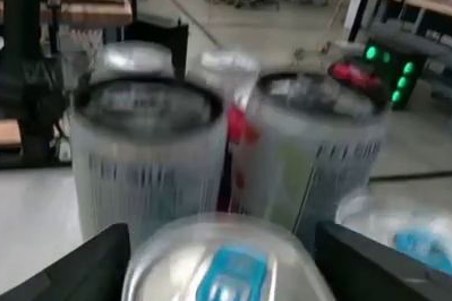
side-to-side offset of the can at pixel (x=146, y=171) from fingertips
(Unit: inches) Answer in a sentence.
=> Centering the tool tip on the can at pixel (x=146, y=171) calls for a sideways translation of 0.9 inches left.
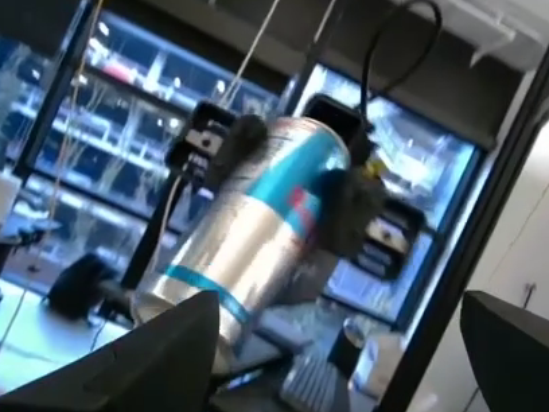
side-to-side offset of the can at pixel (x=238, y=253) from fingertips
(Unit: inches) Answer in a sentence.
=> Centering the tool tip on the can at pixel (x=238, y=253) calls for a sideways translation of 1.4 inches left.
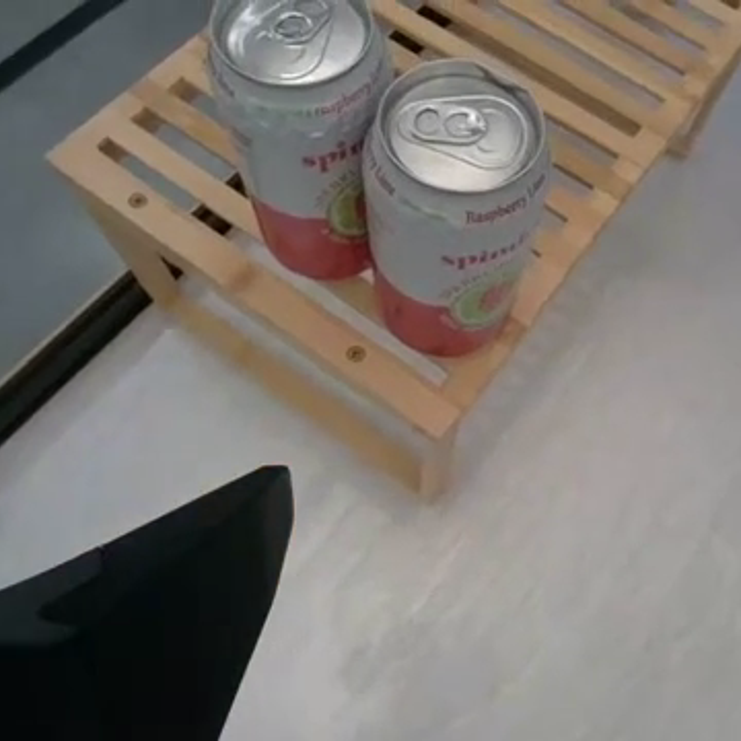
side-to-side offset of the can at pixel (x=457, y=157) from fingertips
(Unit: inches) Answer in a sentence.
=> Centering the tool tip on the can at pixel (x=457, y=157) calls for a sideways translation of 0.5 inches left.
